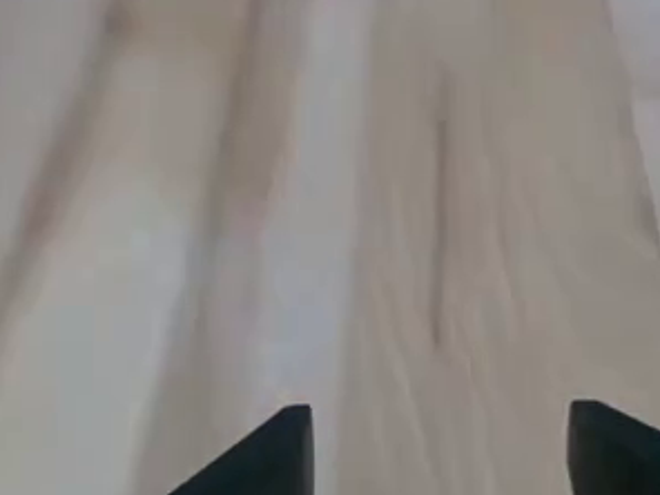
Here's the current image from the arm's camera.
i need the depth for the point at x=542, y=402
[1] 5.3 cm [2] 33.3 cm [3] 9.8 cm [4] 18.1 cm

4

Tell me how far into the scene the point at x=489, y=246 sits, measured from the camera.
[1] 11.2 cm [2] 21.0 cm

2

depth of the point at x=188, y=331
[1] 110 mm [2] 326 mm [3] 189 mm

3

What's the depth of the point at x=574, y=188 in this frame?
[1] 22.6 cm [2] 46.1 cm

1

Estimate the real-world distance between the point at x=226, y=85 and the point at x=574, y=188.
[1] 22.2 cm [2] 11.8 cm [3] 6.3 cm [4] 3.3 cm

2

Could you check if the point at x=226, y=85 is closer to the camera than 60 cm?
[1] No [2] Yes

2

